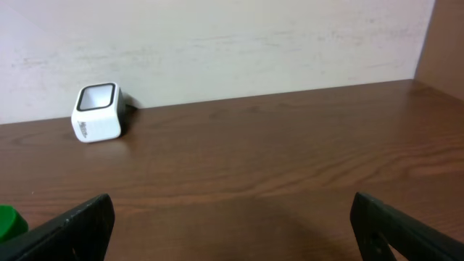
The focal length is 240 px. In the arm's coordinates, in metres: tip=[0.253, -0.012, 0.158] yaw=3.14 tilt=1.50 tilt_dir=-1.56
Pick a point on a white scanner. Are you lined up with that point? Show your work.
White scanner: pixel (96, 112)
Going straight down, the gripper lands: below the image
Error right in the image ≈ -0.269 m
Error up in the image ≈ 0.341 m
Image right, in the arm's axes = (cos(yaw), sin(yaw)) = (cos(3.14), sin(3.14)) = (-1.000, 0.002)
Image up, in the arm's axes = (-sin(yaw), cos(yaw)) = (-0.002, -1.000)
Move = error right × image right + error up × image up = -0.269 × (-1.000, 0.002) + 0.341 × (-0.002, -1.000) = (0.268, -0.342) m
Goal = tip + move = (0.253, -0.012) + (0.268, -0.342) = (0.521, -0.354) m
Length of the move = √(0.268² + (-0.342)²) = 0.434 m
Lined up (within 0.02 m)? 0.434 ≥ 0.02, so no
